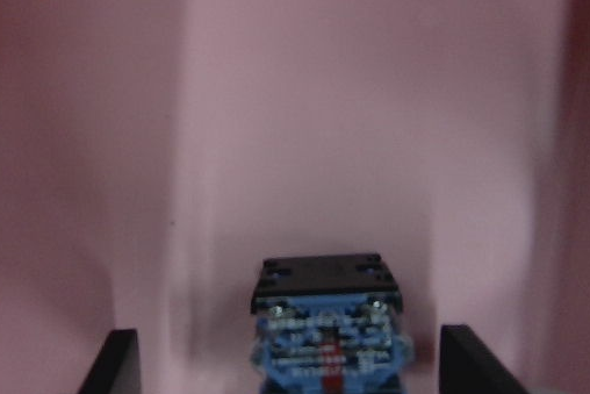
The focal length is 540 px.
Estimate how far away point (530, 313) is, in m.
0.147
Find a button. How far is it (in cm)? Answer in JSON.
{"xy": [328, 335], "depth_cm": 12.2}
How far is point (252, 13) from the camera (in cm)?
14.2
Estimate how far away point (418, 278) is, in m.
0.148
